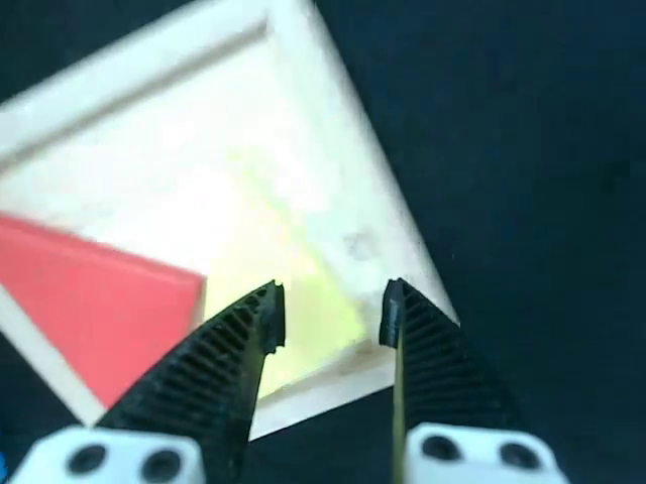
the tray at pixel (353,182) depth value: 5 inches
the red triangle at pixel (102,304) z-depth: 5 inches
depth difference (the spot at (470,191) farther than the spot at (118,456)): 3 inches
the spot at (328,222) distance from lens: 5 inches
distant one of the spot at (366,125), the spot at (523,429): The spot at (366,125)
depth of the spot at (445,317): 4 inches
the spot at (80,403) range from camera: 6 inches
